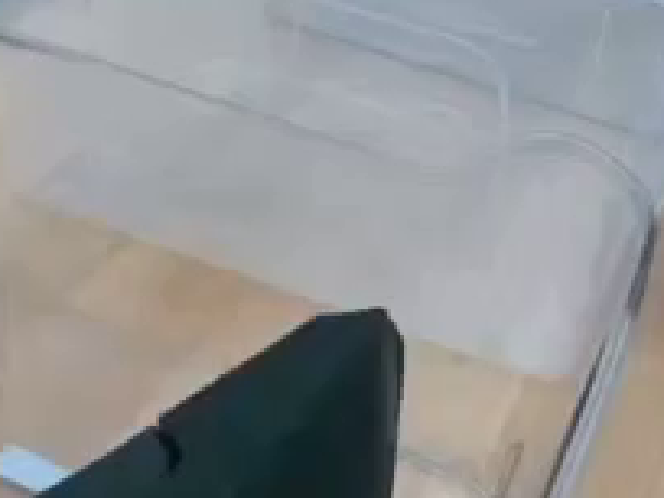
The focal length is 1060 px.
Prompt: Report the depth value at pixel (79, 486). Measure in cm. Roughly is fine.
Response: 7 cm.

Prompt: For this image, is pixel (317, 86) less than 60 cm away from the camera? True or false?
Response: True.

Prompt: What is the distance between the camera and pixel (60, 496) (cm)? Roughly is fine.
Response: 7 cm.

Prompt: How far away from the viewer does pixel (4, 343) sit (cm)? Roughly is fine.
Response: 34 cm.

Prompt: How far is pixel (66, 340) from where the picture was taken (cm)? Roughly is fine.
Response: 34 cm.

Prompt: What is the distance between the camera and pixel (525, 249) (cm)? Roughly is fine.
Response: 31 cm.

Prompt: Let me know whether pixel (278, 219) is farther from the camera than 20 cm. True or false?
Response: True.

